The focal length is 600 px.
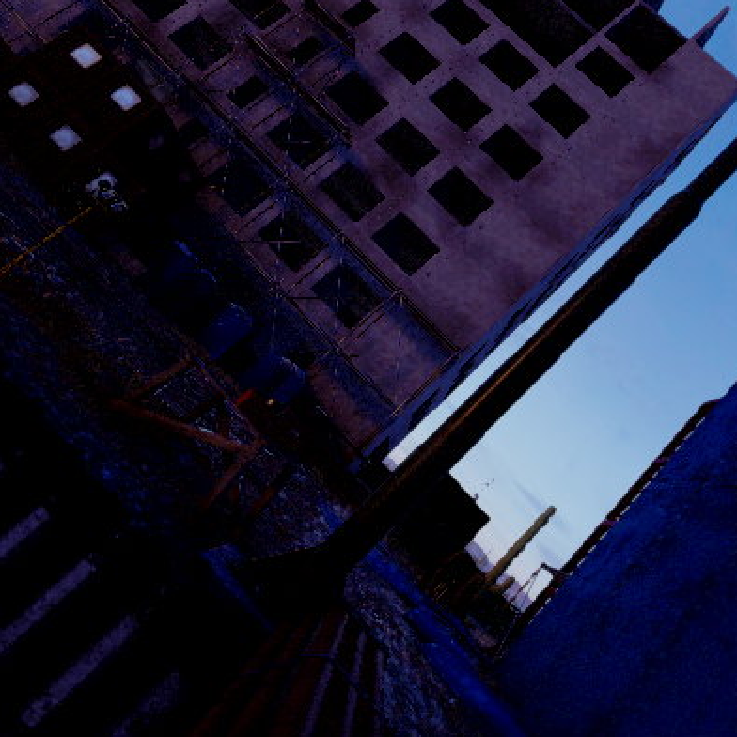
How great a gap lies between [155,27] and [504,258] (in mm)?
22835

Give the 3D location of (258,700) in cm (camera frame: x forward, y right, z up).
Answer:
(247, -40, -125)

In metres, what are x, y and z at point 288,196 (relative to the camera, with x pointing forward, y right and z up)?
(31.11, -3.92, 8.92)

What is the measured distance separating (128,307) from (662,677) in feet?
52.0

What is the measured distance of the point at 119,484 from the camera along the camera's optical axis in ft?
16.9

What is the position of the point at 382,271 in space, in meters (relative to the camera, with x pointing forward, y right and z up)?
(28.29, 0.81, 4.65)

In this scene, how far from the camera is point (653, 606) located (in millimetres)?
13490

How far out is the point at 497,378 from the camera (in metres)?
5.51

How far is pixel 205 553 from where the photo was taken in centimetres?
502

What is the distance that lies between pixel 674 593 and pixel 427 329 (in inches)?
716

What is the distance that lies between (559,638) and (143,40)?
34.2 meters

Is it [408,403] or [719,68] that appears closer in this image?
[408,403]

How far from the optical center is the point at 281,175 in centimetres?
3053

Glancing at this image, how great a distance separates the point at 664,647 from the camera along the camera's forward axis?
11.9 m

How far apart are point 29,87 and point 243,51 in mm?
12722

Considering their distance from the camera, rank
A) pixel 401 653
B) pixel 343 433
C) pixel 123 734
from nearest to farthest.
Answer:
pixel 123 734 → pixel 401 653 → pixel 343 433

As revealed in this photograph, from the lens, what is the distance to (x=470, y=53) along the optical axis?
3261 centimetres

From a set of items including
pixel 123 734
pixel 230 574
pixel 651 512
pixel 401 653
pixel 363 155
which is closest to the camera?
pixel 123 734

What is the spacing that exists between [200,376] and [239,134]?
18064 millimetres

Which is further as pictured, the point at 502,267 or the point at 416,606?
the point at 502,267

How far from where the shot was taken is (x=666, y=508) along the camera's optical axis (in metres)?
17.1

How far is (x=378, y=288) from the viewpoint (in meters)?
30.0
